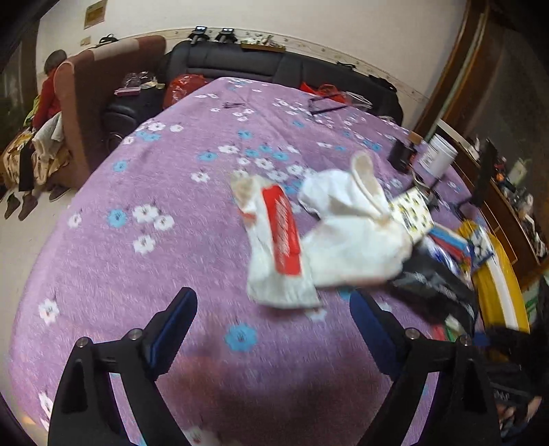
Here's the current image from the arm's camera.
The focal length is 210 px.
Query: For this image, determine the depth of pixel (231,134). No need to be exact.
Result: 305 millimeters
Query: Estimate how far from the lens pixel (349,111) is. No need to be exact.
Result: 577 millimeters
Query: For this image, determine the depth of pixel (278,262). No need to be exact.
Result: 141 millimeters
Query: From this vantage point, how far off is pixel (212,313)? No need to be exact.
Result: 143 millimeters
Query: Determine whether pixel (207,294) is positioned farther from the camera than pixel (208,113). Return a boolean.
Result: false
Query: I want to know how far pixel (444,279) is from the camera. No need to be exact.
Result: 156 millimeters
